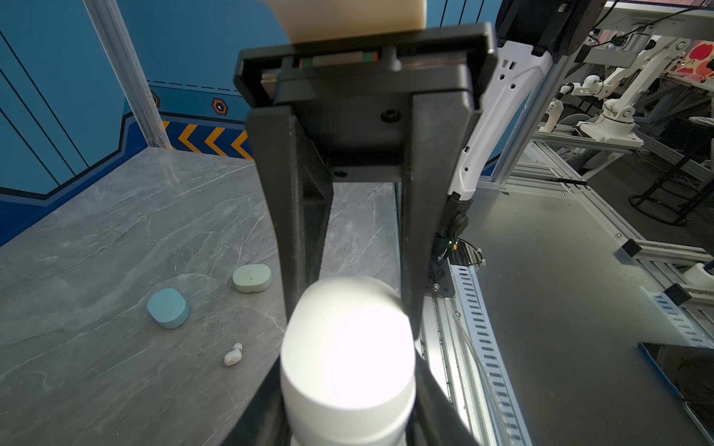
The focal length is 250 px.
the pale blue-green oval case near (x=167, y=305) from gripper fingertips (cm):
38.0
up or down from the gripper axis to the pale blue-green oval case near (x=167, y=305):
down
